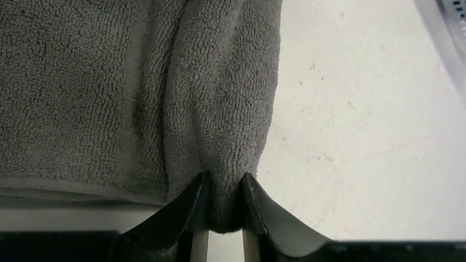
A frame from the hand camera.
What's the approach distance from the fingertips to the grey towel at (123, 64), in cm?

4.0 cm.

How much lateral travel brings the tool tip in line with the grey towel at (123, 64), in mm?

Left by 48 mm.

